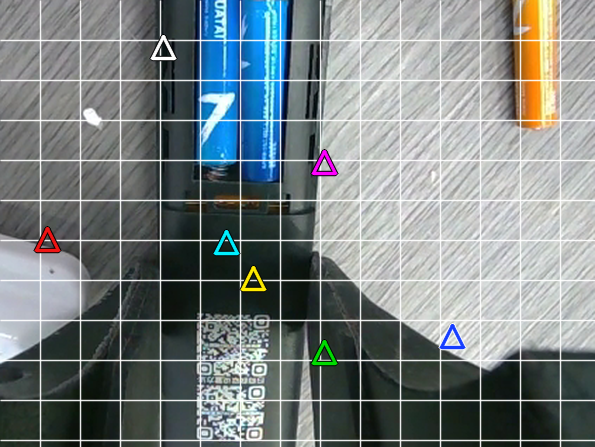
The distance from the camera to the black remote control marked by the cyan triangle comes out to 13.5 centimeters.
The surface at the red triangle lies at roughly 14.0 centimeters from the camera.
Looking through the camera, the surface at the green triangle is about 10.5 centimeters away.
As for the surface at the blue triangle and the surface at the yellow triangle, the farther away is the surface at the blue triangle.
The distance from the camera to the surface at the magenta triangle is 15.5 centimeters.
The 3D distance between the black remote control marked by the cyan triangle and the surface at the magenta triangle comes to 3.8 centimeters.
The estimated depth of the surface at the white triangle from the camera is 12.2 centimeters.
